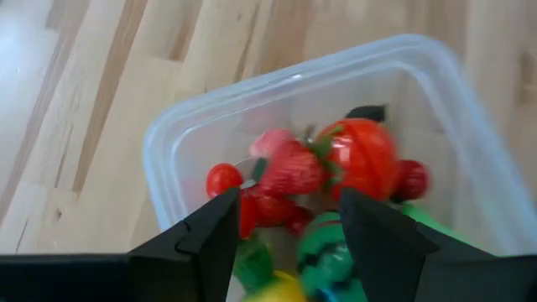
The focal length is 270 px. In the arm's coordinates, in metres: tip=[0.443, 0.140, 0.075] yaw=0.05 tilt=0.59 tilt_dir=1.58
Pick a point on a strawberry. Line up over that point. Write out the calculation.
Strawberry: pixel (294, 175)
Where the gripper would land: (286, 206)
Offset right in the picture ≈ 0.003 m
Offset up in the picture ≈ 0.015 m
Picture right, in the arm's axes = (cos(yaw), sin(yaw)) = (cos(0.05), sin(0.05)) = (0.999, 0.050)
Picture up, in the arm's axes = (-sin(yaw), cos(yaw)) = (-0.050, 0.999)
Move = offset right × picture right + offset up × picture up = 0.003 × (0.999, 0.050) + 0.015 × (-0.050, 0.999) = (0.002, 0.015) m
Target = tip + move = (0.443, 0.140) + (0.002, 0.015) = (0.445, 0.155) m
Length of the move = √(0.002² + 0.015²) = 0.015 m
Already lined up (within 0.02 m)? 0.015 < 0.02, so yes
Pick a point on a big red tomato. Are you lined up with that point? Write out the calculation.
Big red tomato: pixel (362, 152)
Where the gripper would land: (286, 206)
Offset right in the picture ≈ 0.040 m
Offset up in the picture ≈ 0.028 m
Picture right, in the arm's axes = (cos(yaw), sin(yaw)) = (cos(0.05), sin(0.05)) = (0.999, 0.050)
Picture up, in the arm's axes = (-sin(yaw), cos(yaw)) = (-0.050, 0.999)
Move = offset right × picture right + offset up × picture up = 0.040 × (0.999, 0.050) + 0.028 × (-0.050, 0.999) = (0.039, 0.030) m
Target = tip + move = (0.443, 0.140) + (0.039, 0.030) = (0.482, 0.170) m
Length of the move = √(0.039² + 0.030²) = 0.049 m
Lined up (within 0.02 m)? 0.049 ≥ 0.02, so no
